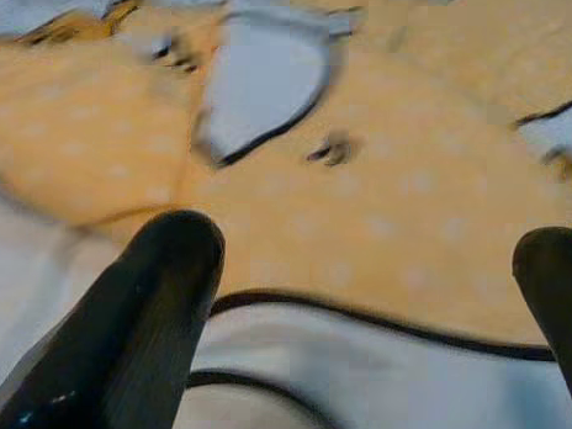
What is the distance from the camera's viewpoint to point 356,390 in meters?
0.179

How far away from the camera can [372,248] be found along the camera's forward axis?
0.201 meters

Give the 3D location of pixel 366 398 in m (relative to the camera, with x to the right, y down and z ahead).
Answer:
(0.029, 0.066, 0.178)

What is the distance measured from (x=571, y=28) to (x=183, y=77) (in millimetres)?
332

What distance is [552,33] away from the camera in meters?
0.403

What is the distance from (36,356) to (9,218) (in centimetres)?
25.7

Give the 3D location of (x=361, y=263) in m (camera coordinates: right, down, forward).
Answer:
(0.030, 0.020, 0.198)

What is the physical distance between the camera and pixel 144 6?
48.9 centimetres

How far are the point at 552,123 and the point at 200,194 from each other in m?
0.247

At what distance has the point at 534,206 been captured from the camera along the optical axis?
0.676ft

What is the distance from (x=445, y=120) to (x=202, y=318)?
17.6 centimetres

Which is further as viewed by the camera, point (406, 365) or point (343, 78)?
point (343, 78)

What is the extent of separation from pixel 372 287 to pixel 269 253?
4.4 centimetres

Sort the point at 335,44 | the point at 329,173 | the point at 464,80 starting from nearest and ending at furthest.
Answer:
the point at 329,173 → the point at 335,44 → the point at 464,80

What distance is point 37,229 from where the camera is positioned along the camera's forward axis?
0.927 ft

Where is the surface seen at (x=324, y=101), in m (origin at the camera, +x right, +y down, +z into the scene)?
(0.020, -0.057, 0.250)

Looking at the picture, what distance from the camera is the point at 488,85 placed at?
35.3cm

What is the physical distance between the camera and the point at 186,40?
41.0 centimetres

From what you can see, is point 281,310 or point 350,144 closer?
point 281,310

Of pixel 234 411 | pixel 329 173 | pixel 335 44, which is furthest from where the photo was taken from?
pixel 335 44

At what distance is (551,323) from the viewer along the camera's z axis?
0.295 ft

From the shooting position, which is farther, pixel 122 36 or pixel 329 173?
pixel 122 36

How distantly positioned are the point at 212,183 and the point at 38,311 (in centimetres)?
10.7
